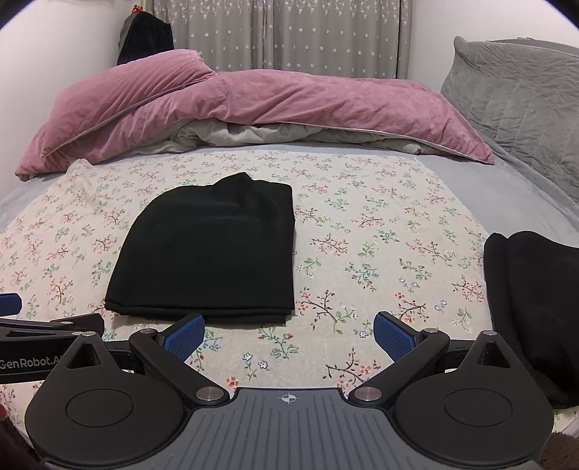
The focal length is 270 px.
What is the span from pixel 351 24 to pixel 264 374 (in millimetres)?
2531

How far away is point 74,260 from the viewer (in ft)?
1.071

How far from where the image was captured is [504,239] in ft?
1.152

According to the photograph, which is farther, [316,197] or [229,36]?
[229,36]

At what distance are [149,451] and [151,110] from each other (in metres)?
0.884

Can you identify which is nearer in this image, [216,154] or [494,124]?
[216,154]

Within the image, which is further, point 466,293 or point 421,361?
point 466,293

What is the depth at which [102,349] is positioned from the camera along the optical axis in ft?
0.212

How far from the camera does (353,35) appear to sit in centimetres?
170.4

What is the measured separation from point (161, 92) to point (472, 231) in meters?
0.923

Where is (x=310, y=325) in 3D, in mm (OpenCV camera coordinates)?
(19, 78, 269)

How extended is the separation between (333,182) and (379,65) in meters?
2.125

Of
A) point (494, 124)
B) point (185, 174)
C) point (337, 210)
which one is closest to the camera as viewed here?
point (337, 210)

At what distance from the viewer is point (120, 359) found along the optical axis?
7.3 centimetres

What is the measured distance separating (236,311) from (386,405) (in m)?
0.224

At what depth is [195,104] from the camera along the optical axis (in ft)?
2.161

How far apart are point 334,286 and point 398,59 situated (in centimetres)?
251.6

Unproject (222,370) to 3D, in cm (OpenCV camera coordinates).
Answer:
(-6.4, 11.2, 22.6)

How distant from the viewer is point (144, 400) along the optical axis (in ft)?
0.159

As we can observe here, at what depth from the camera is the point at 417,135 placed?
0.750 metres

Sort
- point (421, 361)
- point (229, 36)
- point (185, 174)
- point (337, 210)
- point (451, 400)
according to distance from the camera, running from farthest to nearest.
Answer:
point (229, 36), point (185, 174), point (337, 210), point (421, 361), point (451, 400)

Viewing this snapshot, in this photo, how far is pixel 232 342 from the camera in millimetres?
251

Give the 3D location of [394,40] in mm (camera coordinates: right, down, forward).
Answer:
(917, -1871, 1717)
